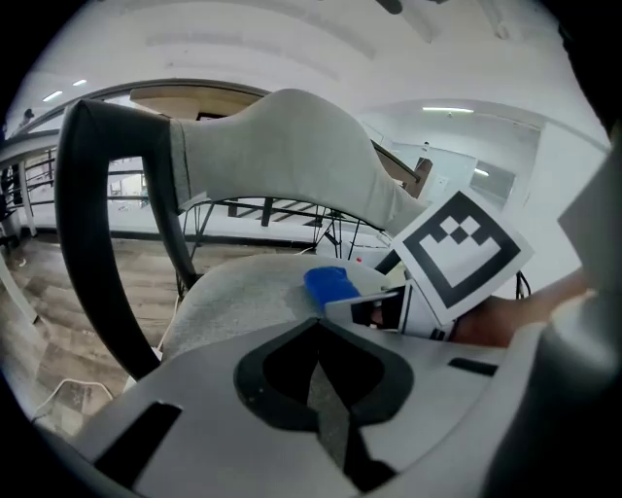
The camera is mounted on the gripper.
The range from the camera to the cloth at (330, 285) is 19 cm.
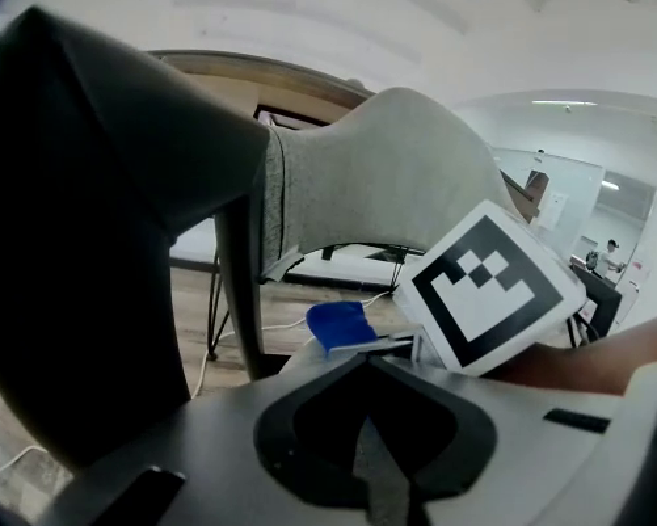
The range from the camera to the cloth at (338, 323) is 20 cm.
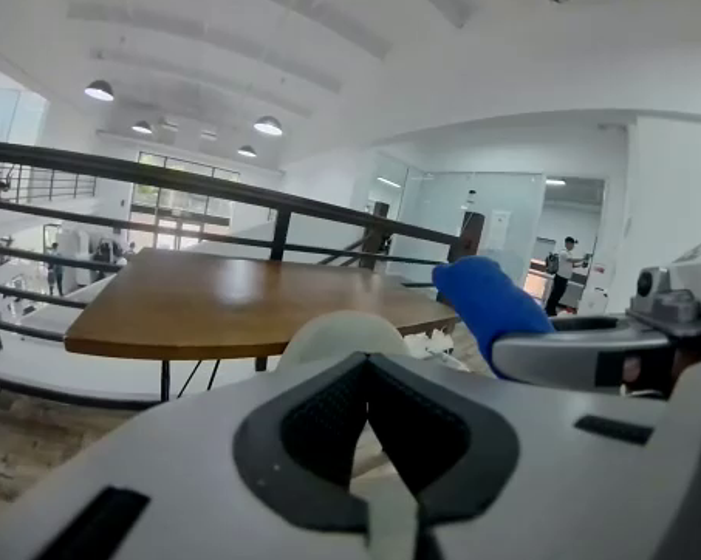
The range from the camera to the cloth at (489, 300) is 13 cm.
